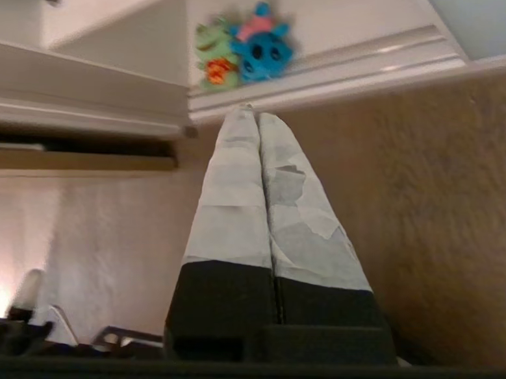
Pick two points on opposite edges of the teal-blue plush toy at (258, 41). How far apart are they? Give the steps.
Actual size ≈ 13.0 cm
Edge pixels: (231, 47), (283, 36)
Size in the image = √((283 - 231)² + (47 - 36)²) = 53 px
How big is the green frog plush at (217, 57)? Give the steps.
Actual size ≈ 17.0 cm
Edge pixels: (212, 23), (222, 89)
Size in the image = √((222 - 212)² + (89 - 23)²) = 67 px
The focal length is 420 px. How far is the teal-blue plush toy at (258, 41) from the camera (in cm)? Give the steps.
Distance = focal length · actual size / size in the image = 420 · 13.0 / 53 = 103.0 cm
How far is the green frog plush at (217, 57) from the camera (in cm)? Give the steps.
Distance = focal length · actual size / size in the image = 420 · 17.0 / 67 = 106.6 cm
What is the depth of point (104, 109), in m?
0.986
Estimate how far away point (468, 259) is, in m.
0.833
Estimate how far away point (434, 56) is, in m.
0.829
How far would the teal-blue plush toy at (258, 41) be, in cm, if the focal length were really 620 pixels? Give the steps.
Distance = focal length · actual size / size in the image = 620 · 13.0 / 53 = 152.1 cm
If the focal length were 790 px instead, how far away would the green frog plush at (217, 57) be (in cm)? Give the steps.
Distance = focal length · actual size / size in the image = 790 · 17.0 / 67 = 200.4 cm
